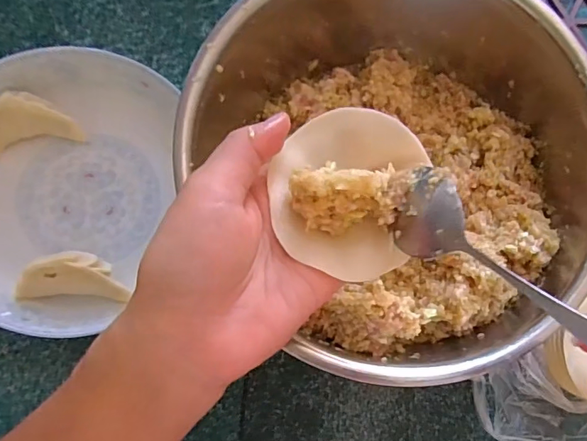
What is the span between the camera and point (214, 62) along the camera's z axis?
0.290 metres

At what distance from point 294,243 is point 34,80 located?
0.270m

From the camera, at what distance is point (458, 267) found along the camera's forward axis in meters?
0.273

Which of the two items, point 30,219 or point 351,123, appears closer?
point 351,123

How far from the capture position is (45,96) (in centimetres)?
38.7

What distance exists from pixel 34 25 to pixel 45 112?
95mm

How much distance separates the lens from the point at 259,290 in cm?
20.4

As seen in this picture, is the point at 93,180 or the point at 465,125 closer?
the point at 465,125

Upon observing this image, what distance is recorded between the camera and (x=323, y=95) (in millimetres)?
337

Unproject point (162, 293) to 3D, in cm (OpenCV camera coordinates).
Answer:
(-4.7, 2.8, 18.1)

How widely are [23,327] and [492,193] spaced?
32.3 centimetres

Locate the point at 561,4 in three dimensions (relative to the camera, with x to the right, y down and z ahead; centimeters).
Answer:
(23.5, -18.6, 40.2)

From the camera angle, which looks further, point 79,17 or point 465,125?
point 79,17

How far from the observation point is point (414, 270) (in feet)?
0.959

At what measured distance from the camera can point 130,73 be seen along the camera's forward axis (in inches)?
15.02

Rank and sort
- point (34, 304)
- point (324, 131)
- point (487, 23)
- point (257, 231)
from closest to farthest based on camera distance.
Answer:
point (257, 231) → point (324, 131) → point (487, 23) → point (34, 304)

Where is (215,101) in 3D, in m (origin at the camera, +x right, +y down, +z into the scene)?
(-0.043, -0.068, 0.302)

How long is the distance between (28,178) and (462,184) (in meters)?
0.314

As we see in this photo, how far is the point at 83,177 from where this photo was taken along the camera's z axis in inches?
15.11

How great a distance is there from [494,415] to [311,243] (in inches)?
8.60

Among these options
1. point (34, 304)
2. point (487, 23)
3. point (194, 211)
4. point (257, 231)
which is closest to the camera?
point (194, 211)

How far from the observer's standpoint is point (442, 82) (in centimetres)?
35.7

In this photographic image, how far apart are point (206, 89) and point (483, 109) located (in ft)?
0.598
